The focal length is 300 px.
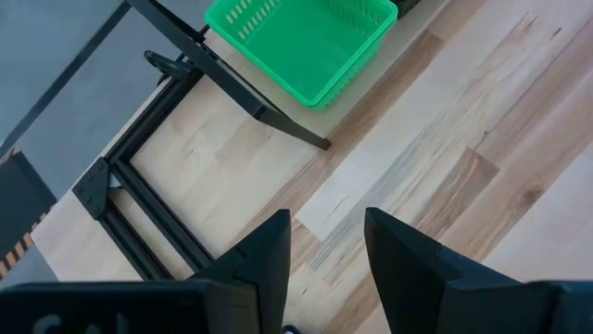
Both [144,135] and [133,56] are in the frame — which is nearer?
[144,135]

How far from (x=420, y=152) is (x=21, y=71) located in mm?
2354

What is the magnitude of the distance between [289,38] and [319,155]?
136 millimetres

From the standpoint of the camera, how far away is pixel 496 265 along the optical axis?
0.300m

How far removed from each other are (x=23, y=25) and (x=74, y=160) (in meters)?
1.018

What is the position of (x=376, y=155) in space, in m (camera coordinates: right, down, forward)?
(0.089, -0.017, 0.346)

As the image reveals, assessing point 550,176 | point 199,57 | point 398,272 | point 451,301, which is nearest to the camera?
point 451,301

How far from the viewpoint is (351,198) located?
0.344 meters

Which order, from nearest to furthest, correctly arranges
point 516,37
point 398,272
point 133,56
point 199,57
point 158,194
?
1. point 398,272
2. point 199,57
3. point 516,37
4. point 158,194
5. point 133,56

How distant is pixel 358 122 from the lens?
1.171 feet

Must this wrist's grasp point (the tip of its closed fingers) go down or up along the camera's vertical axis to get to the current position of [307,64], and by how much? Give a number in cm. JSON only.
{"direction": "up", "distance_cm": 13.3}

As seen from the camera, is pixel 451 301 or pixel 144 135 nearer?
pixel 451 301

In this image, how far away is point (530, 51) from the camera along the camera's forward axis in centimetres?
32.7

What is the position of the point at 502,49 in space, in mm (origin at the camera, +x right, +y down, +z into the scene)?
(229, -135, 334)

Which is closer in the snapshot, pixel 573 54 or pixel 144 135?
pixel 573 54

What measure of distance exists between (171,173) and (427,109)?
331mm

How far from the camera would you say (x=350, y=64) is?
0.255 meters

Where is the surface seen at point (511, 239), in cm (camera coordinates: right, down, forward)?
(21.5, 7.1, 30.1)

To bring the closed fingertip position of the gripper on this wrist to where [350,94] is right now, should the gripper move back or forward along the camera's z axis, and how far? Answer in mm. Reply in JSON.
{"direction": "forward", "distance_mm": 212}

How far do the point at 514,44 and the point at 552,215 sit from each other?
7.44 inches

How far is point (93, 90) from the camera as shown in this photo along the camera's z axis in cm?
160.9

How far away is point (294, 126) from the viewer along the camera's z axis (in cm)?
24.4

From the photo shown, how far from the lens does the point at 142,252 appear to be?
1.220 feet

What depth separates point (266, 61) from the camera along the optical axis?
13.13 inches

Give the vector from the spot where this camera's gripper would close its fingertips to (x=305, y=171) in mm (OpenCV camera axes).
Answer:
(-3, -18, 252)

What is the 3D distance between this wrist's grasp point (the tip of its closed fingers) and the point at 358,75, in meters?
0.247

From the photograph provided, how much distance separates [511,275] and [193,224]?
0.360 meters
